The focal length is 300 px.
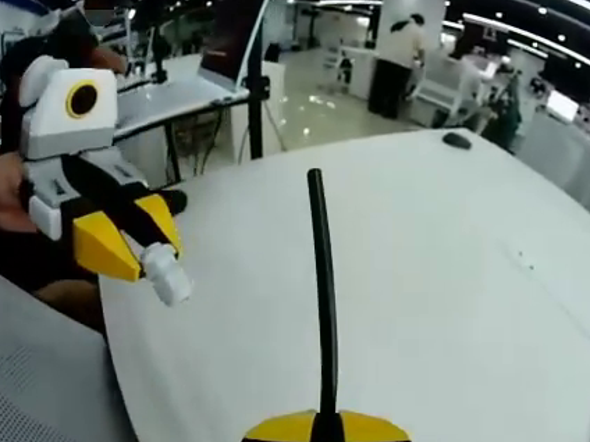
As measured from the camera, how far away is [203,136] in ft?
8.080

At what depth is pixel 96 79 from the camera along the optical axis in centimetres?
15.9

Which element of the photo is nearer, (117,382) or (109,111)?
(109,111)

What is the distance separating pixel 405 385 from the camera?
246 mm

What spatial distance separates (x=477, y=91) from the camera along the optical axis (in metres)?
2.443

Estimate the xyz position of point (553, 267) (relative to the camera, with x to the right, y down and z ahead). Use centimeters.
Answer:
(48.4, 6.5, 39.2)

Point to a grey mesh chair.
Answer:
[27,439]

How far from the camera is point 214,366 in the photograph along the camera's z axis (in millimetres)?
262

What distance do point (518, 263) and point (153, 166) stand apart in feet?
5.573

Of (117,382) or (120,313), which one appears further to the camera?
(120,313)

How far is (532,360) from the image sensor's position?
252 millimetres

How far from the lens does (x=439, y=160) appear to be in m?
0.680

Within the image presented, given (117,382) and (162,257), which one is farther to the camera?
(117,382)

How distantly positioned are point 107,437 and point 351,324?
0.291m

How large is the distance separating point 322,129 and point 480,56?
217.2 cm

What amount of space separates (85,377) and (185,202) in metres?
0.315

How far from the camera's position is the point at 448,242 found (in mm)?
426

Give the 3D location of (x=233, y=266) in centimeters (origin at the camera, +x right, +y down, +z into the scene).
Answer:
(-8.1, 5.7, 37.3)
